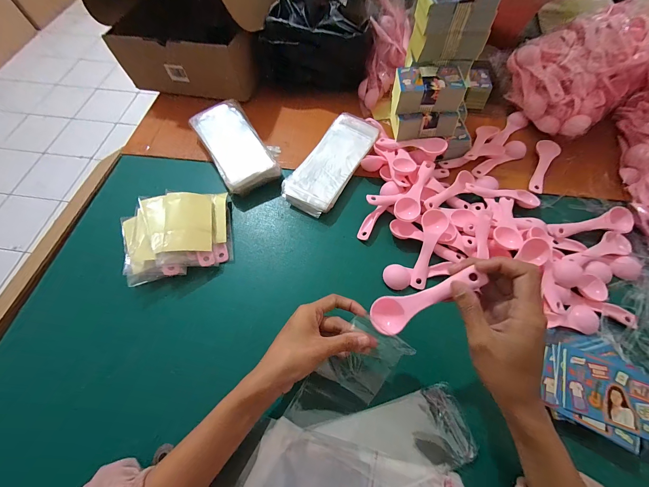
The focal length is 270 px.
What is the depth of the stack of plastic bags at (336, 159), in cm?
45.5
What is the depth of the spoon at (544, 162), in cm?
45.4
